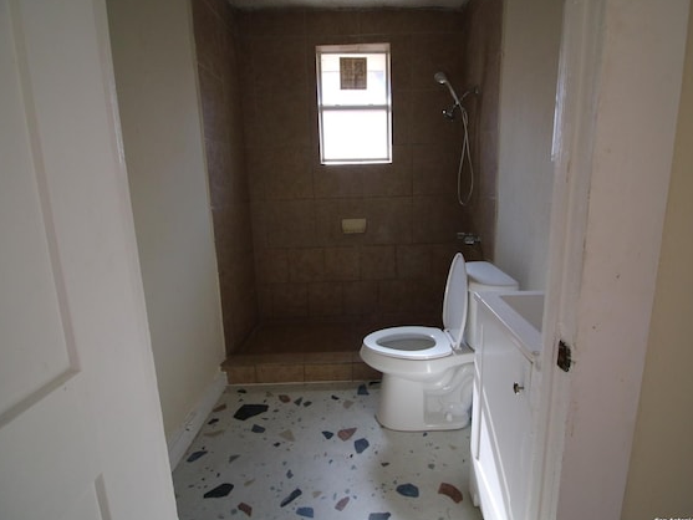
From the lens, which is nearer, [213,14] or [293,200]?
[213,14]

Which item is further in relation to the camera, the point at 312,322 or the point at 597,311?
the point at 312,322

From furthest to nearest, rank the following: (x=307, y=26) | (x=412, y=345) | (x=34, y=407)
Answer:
(x=307, y=26)
(x=412, y=345)
(x=34, y=407)

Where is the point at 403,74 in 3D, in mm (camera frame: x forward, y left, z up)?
(2539, -432, 1386)

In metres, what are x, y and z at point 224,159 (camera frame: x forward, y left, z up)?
(2.32, 0.80, 0.66)

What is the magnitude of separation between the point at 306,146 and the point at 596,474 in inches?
101

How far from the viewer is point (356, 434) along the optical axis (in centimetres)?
175

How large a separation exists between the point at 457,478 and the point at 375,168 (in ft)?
6.86

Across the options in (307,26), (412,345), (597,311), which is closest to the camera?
(597,311)

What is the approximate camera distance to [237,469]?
1.57m

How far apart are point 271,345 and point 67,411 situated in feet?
7.00

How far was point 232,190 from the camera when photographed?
2.44 m

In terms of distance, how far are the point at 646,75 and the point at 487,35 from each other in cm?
193

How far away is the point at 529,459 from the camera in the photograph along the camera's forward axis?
79cm

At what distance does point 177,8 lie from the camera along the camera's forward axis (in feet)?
5.85

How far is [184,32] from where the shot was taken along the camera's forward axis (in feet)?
6.09

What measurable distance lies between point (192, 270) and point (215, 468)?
97cm

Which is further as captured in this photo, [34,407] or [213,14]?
[213,14]

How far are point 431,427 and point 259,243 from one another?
1886 millimetres

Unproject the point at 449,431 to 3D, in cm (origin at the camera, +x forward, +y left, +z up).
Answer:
(173, -53, -87)

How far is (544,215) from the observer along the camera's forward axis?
139 cm

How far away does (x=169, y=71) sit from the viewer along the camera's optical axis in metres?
1.71

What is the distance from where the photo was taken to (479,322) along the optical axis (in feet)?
3.87
